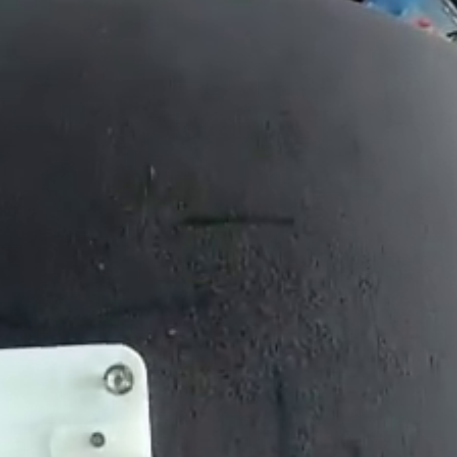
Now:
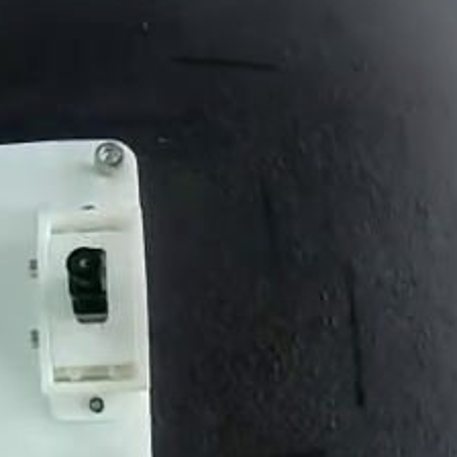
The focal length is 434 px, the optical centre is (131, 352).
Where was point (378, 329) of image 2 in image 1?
out of view
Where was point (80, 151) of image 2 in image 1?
[88, 364]
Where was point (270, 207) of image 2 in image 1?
[282, 398]
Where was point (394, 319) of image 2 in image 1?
out of view
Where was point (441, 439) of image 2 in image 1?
out of view
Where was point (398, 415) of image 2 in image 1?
out of view
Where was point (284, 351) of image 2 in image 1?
out of view
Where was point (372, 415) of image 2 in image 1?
out of view
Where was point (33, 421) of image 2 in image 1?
out of view
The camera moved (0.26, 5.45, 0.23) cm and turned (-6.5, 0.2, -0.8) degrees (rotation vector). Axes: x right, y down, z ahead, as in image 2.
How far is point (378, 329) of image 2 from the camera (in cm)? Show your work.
In image 1: out of view, so can't triangulate
Depth by eye ≈ 15.2 cm
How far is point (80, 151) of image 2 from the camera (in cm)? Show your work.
In image 1: (88, 364)
Lens distortion: too large to triangulate
Depth by eye ≈ 13.5 cm
